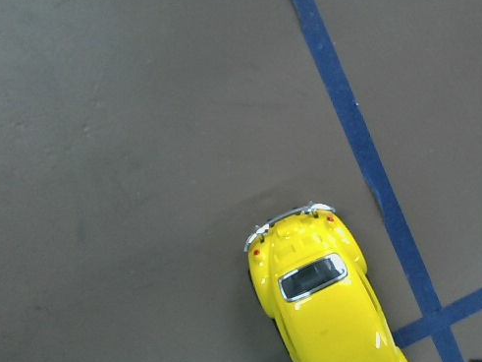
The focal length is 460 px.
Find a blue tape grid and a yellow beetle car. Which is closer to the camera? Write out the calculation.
Blue tape grid: pixel (437, 321), depth: about 21.1 cm
Yellow beetle car: pixel (305, 259), depth: about 17.3 cm
Depths: 17.3 < 21.1
Closer: yellow beetle car
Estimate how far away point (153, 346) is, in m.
0.20
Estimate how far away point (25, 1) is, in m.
0.18
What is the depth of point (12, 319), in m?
0.19
